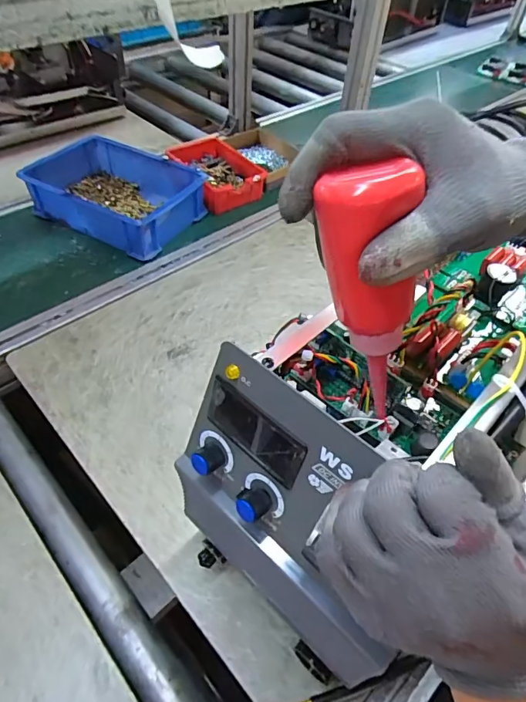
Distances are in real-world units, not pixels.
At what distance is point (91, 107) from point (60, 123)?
8.8 cm

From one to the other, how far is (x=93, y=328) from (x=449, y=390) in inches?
21.23

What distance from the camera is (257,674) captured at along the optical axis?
0.413 metres

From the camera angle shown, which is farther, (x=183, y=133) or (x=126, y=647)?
(x=183, y=133)

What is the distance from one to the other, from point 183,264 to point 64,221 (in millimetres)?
261

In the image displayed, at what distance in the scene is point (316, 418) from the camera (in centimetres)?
25.3

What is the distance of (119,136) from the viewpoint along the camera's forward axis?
1.187 m

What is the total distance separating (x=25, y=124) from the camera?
108.5 centimetres

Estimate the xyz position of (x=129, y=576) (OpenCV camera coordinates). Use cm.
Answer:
(-20.1, 34.1, 67.8)

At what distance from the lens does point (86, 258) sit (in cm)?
79.9

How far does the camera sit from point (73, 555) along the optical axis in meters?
0.490

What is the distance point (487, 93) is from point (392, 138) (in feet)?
5.252

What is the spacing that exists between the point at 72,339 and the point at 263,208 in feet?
1.600

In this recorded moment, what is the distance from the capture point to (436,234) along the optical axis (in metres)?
0.195

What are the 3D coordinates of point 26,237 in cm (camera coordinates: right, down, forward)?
(-44.4, -21.4, 84.2)

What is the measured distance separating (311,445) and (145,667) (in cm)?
32.6

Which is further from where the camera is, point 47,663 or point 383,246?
point 47,663

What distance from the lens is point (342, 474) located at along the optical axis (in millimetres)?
253

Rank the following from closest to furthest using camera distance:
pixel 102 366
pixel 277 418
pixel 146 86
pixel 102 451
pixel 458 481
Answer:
pixel 458 481 → pixel 277 418 → pixel 102 451 → pixel 102 366 → pixel 146 86

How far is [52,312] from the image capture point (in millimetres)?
708

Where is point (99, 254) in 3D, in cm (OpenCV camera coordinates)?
(-29.6, -17.4, 81.3)

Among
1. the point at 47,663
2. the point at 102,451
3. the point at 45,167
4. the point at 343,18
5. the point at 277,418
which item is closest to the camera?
the point at 277,418
